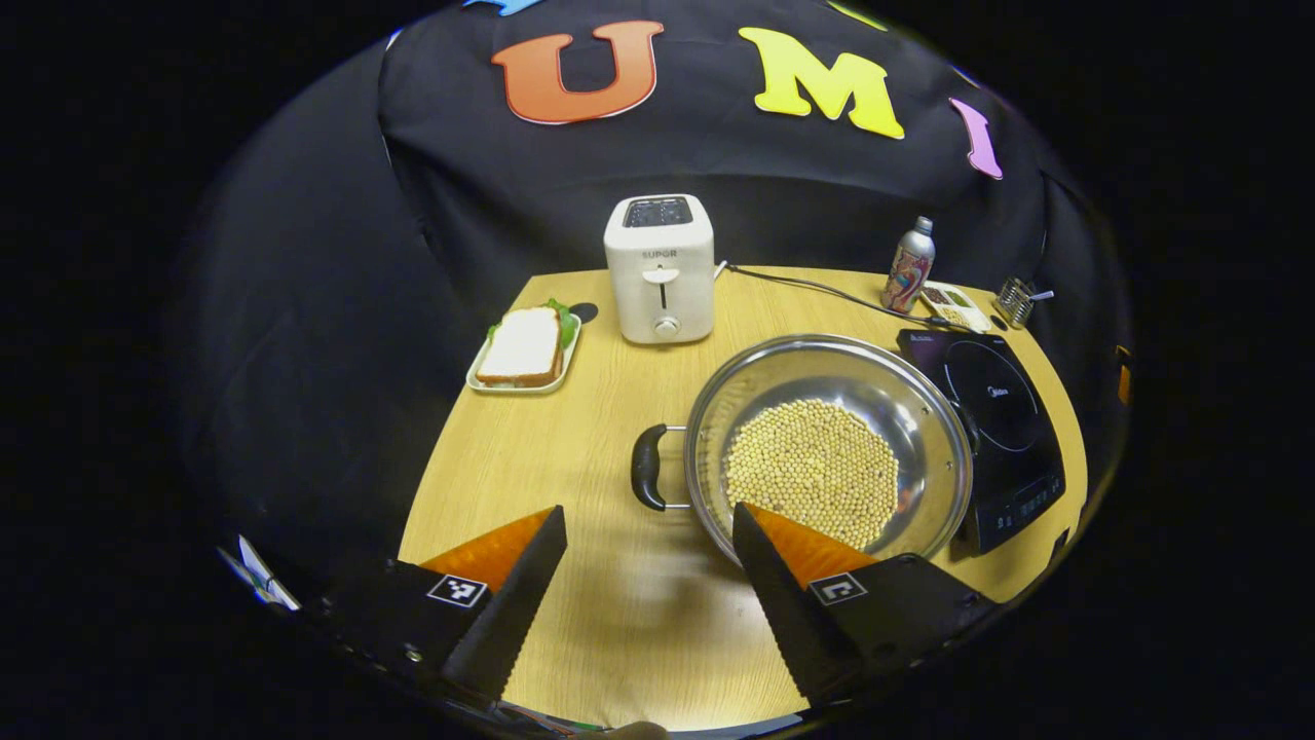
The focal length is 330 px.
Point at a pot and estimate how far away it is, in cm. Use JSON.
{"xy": [828, 368], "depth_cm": 31.1}
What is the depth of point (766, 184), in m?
0.514
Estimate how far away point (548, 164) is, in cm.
45.9
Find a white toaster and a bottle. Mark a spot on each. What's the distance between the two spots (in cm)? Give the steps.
White toaster: pixel (660, 227), depth ≈ 33.2 cm
Bottle: pixel (915, 253), depth ≈ 34.5 cm
Gap in the image plane ≈ 38.5 cm
Depth gap = 34.5 - 33.2 = 1.3 cm
Total distance = √(gap in the image plane² + depth gap²) = √(38.5² + 1.3²) = 38.5 cm
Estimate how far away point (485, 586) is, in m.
0.066
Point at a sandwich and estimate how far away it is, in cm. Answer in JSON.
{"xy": [531, 335], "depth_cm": 39.4}
